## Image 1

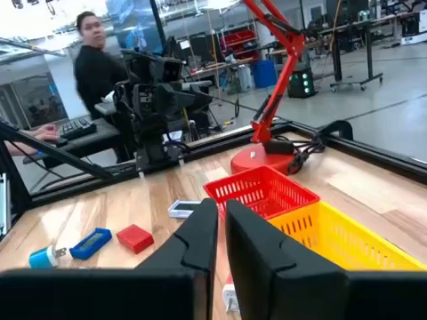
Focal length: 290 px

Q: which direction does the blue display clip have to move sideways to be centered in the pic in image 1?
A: Right
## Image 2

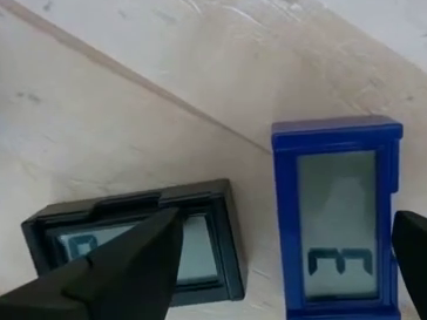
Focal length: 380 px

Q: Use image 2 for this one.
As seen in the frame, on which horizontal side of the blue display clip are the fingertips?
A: Left
